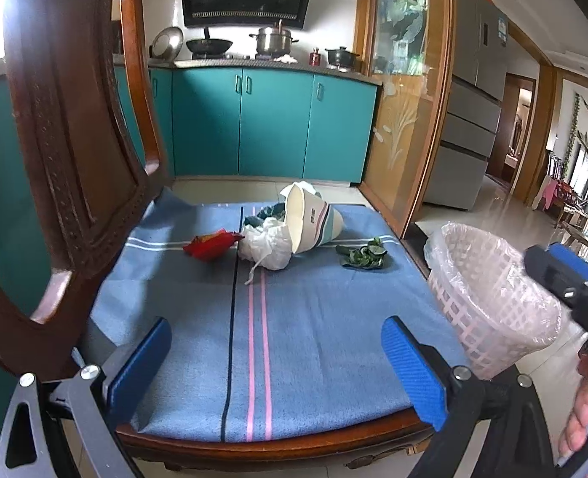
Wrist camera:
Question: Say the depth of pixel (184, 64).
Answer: approx. 113.6 centimeters

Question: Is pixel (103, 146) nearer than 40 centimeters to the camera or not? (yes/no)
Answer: yes

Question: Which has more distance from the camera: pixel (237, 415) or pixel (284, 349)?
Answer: pixel (284, 349)

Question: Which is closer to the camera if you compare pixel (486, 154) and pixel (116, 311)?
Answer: pixel (116, 311)

